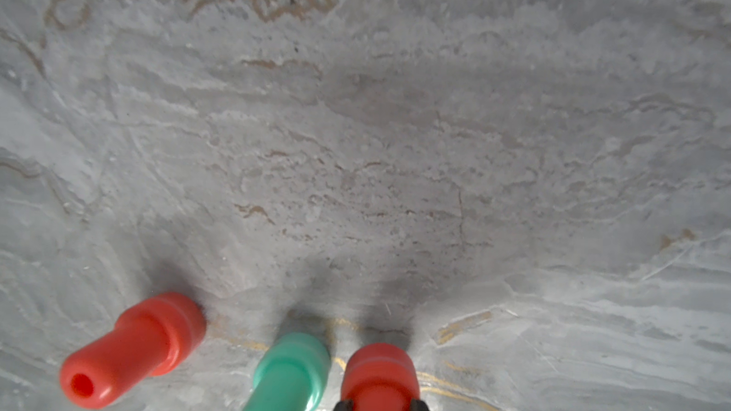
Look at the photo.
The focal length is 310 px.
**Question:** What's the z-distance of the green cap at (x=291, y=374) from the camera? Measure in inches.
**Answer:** about 4.1 inches

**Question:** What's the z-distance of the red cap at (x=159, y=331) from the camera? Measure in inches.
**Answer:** about 4.2 inches

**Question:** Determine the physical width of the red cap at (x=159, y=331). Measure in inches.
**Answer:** about 0.8 inches

